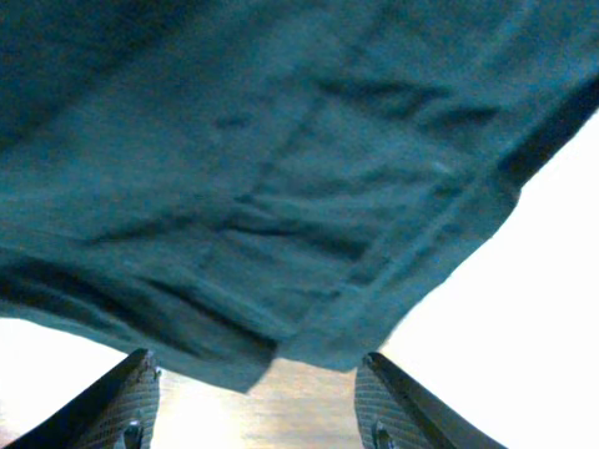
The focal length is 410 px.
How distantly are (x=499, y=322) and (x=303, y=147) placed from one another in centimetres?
11.7

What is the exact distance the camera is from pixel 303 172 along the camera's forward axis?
0.148 m

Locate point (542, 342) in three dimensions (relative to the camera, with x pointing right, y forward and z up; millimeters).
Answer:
(106, 190, -52)

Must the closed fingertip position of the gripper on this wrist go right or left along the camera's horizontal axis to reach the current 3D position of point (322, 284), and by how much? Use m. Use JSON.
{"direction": "right", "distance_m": 0.020}

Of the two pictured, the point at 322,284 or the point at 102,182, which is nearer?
the point at 102,182

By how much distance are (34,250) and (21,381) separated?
4.34 inches

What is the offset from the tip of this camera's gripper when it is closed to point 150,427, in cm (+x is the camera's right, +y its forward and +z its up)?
(-2.3, -0.6, -1.2)

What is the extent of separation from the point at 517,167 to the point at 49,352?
0.241 meters

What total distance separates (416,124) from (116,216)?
0.121 metres

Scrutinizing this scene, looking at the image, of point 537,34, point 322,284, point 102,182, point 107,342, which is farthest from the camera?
point 107,342

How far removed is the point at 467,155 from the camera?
14.4cm

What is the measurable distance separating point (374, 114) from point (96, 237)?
12.4 centimetres

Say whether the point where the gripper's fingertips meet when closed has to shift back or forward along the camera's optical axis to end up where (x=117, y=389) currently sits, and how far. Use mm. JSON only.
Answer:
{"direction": "back", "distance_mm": 26}

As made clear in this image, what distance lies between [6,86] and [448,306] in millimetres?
194

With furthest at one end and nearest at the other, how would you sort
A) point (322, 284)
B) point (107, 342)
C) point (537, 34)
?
1. point (107, 342)
2. point (322, 284)
3. point (537, 34)

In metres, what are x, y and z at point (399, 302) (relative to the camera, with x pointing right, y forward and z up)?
(0.043, 0.181, -0.034)

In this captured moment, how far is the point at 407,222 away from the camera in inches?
6.29

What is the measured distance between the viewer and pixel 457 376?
20.5cm

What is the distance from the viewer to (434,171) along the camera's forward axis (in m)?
0.148

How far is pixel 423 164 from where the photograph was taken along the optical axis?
0.479ft

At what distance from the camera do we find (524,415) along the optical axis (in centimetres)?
21.8

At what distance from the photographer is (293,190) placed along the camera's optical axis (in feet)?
0.501

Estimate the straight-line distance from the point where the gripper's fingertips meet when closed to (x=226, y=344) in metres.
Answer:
0.110

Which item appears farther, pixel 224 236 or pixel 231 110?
pixel 224 236

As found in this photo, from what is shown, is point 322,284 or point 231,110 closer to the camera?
point 231,110

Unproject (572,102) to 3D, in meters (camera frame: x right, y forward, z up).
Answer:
(0.084, 0.135, 0.038)

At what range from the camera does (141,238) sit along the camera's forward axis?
0.166m
